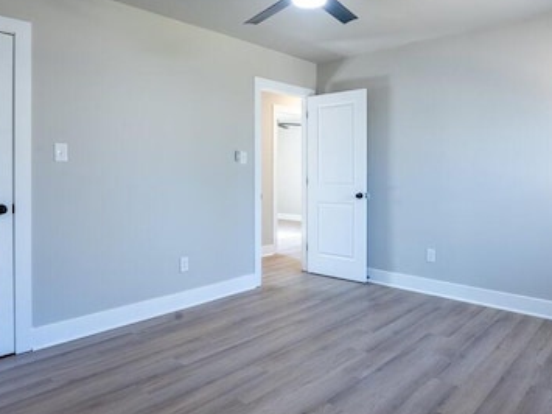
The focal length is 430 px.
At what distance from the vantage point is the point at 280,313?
12.3ft

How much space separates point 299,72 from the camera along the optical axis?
495 cm

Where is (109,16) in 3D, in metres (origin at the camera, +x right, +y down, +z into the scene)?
(-1.28, -1.48, 3.33)

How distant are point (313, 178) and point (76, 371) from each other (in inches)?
124

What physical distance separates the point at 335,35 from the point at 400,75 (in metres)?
0.89

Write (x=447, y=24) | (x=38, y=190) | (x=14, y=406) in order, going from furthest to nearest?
(x=447, y=24) > (x=38, y=190) > (x=14, y=406)

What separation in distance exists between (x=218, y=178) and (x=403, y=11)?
7.28 feet

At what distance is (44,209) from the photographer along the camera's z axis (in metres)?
3.11

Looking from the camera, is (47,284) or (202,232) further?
(202,232)

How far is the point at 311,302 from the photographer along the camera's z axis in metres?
4.05

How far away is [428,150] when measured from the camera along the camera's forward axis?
4223mm

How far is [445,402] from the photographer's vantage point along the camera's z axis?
2294mm

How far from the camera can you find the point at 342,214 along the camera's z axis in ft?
15.8

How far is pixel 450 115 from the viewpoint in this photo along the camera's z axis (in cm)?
404

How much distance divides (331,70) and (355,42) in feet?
2.59

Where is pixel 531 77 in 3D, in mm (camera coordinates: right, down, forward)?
(2182, -1112, 3494)

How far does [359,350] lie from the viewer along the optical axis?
9.72 feet

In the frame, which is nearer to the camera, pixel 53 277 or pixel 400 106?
pixel 53 277

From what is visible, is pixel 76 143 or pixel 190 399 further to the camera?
pixel 76 143

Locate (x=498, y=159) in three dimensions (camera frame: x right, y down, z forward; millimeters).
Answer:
(2009, -433, 3743)

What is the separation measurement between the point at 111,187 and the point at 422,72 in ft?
10.2

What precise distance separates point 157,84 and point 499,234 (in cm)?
328

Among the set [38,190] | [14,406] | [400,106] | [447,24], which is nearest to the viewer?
[14,406]
